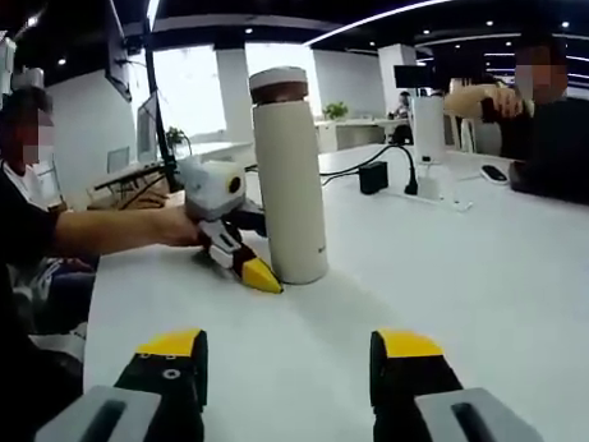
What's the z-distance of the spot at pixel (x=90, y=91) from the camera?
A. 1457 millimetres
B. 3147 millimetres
B
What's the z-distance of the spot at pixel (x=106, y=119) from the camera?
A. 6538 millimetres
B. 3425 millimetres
B
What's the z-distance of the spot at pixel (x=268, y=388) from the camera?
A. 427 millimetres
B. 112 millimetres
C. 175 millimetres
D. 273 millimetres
C
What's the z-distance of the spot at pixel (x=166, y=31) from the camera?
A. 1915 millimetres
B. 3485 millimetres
B
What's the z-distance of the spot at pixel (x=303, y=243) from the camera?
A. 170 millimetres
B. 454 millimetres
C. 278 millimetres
C
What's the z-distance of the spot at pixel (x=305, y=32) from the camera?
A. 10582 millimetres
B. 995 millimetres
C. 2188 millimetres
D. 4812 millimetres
D
